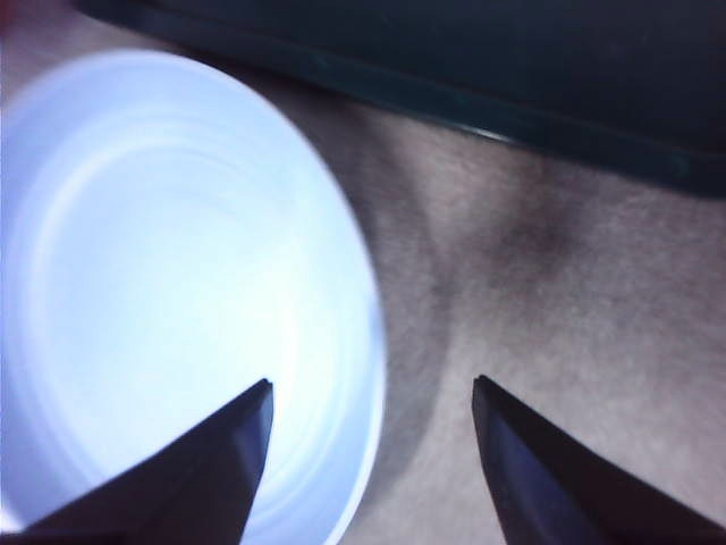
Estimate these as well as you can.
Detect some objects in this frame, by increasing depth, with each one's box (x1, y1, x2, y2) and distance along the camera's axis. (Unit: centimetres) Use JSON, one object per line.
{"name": "dark green plastic tray", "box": [77, 0, 726, 196], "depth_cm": 13.7}
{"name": "white bowl", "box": [2, 51, 385, 545], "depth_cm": 19.6}

